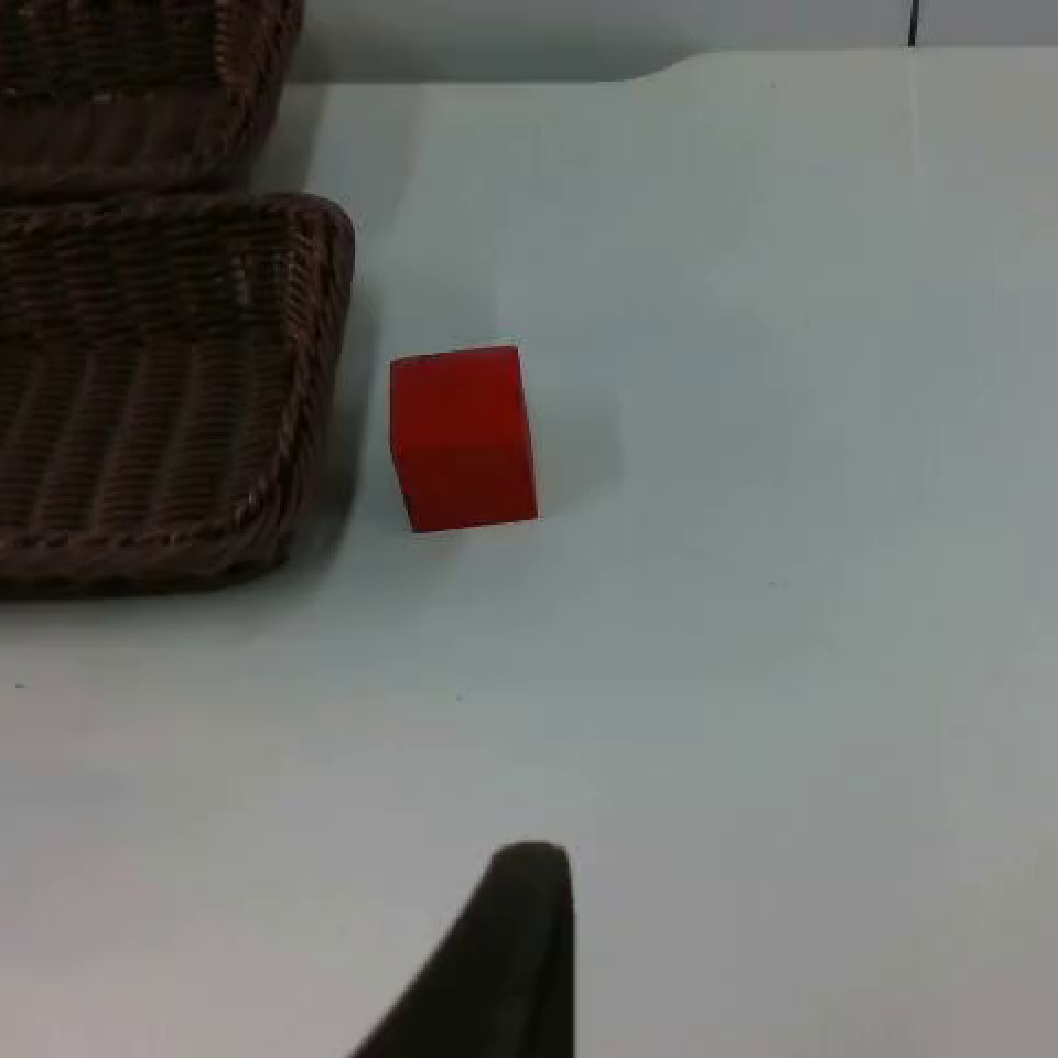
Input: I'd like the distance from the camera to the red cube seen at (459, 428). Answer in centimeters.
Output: Somewhere near 48.3 centimeters.
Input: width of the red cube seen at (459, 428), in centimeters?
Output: Maybe 4.9 centimeters.
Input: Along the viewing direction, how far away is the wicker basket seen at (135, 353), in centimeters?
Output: The camera is 57.5 centimeters from the wicker basket seen at (135, 353).
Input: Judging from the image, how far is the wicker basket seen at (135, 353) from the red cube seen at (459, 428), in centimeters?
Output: The distance is about 18.0 centimeters.
